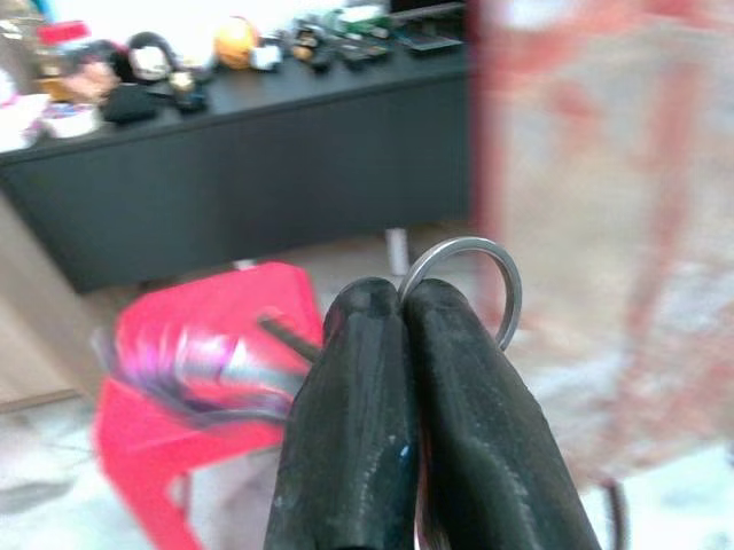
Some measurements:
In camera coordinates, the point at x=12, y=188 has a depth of 87.9cm.
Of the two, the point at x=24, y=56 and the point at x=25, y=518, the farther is the point at x=24, y=56.
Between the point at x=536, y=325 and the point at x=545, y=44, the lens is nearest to the point at x=545, y=44.
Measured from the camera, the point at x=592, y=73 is 25.1cm away.
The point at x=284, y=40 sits 112.0cm from the camera.
